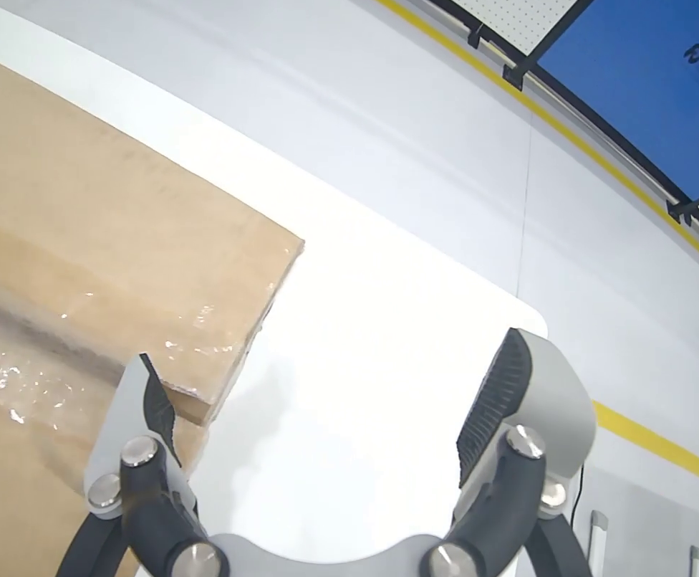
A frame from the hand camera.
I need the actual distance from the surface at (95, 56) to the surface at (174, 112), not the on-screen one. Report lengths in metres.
The distance from the surface at (95, 56) to the surface at (174, 112) is 0.11 m.
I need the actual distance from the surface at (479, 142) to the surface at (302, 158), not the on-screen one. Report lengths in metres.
The distance from the surface at (479, 142) to the surface at (302, 158) is 0.93 m.
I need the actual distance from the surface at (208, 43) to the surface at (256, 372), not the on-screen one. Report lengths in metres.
The distance from the surface at (208, 43) to the surface at (256, 372) is 1.40 m.
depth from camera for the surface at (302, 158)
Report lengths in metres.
The surface at (302, 158) sits 1.23 m from the camera.
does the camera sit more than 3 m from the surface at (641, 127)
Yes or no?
No.
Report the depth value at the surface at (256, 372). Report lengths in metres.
The distance from the camera to the surface at (256, 372) is 0.34 m.
